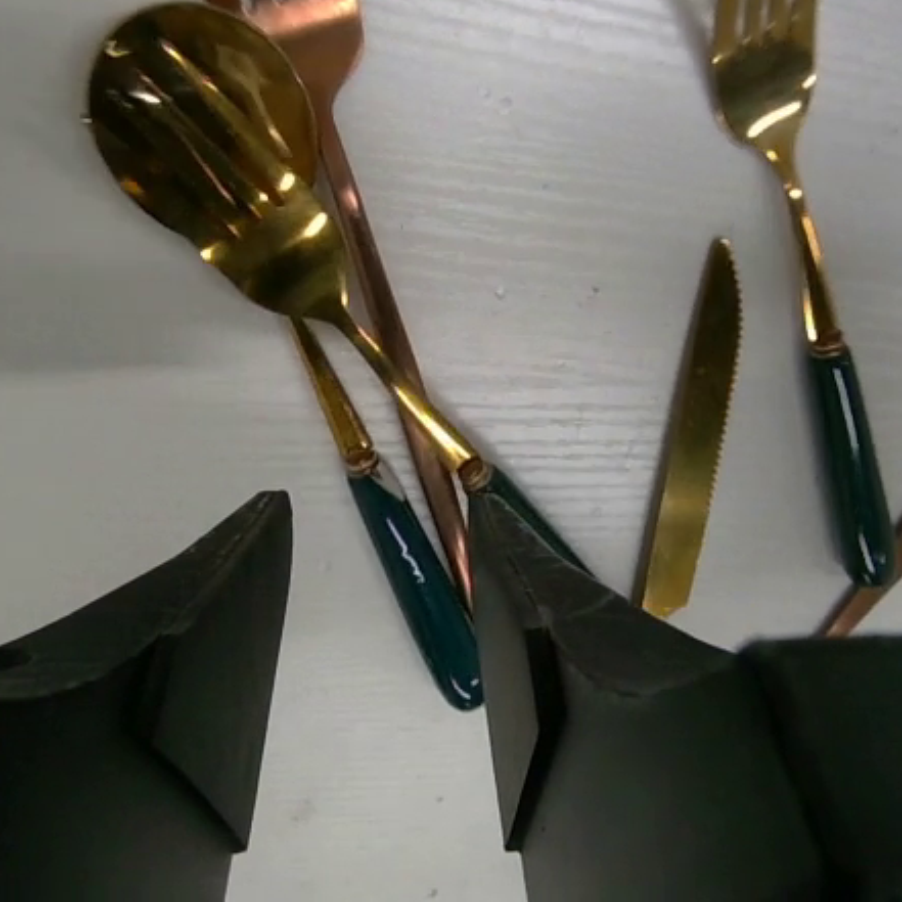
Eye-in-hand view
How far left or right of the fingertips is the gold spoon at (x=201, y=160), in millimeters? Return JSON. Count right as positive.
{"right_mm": -31}
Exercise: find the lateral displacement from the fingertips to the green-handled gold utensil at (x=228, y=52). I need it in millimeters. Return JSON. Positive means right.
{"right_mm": -25}
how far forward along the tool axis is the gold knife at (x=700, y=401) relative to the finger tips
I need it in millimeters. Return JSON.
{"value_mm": 50}
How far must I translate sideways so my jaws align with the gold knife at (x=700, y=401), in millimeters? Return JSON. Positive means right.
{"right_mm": 81}
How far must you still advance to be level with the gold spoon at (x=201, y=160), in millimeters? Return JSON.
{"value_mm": 47}
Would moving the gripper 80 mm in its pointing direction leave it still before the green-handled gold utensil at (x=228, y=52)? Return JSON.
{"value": false}
